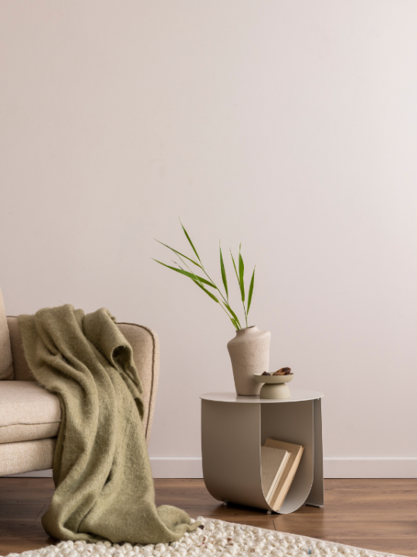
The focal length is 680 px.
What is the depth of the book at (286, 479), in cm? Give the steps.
Edges: (294, 443), (272, 510)
Real span ≈ 24.3 cm
Span in the image = sqrt((294 - 272)^2 + (510 - 443)^2) = 71 px
Depth = focal length * real span / span in the image = 680 * 24.3 / 71 = 232.7 cm
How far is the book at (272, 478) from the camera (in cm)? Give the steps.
Edges: (276, 448), (267, 502)
Real span ≈ 19.0 cm
Span in the image = sqrt((276 - 267)^2 + (502 - 448)^2) = 55 px
Depth = focal length * real span / span in the image = 680 * 19.0 / 55 = 234.9 cm
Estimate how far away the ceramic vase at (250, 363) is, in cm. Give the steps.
Edges: (250, 326), (246, 396)
Real span ≈ 24.7 cm
Span in the image = sqrt((250 - 246)^2 + (396 - 326)^2) = 70 px
Depth = focal length * real span / span in the image = 680 * 24.7 / 70 = 239.9 cm
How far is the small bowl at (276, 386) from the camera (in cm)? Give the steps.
Edges: (253, 377), (293, 376)
Real span ≈ 13.5 cm
Span in the image = sqrt((293 - 253)^2 + (377 - 376)^2) = 40 px
Depth = focal length * real span / span in the image = 680 * 13.5 / 40 = 229.5 cm
